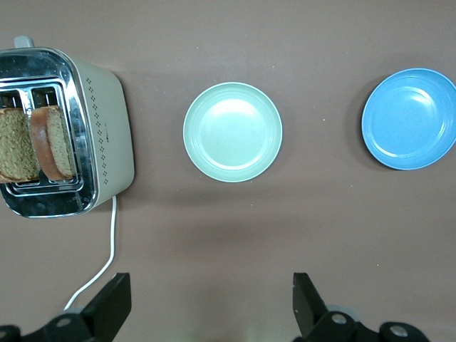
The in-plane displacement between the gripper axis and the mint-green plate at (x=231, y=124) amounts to 1.3 centimetres right and 12.8 centimetres up.
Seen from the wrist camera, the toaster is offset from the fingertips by 26.1 centimetres left.
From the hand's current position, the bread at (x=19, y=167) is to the left.
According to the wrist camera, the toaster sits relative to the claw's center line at 18.0 centimetres up.
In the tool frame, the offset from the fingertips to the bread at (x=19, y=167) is 30.0 centimetres left, 5.1 centimetres up and 24.4 centimetres forward.
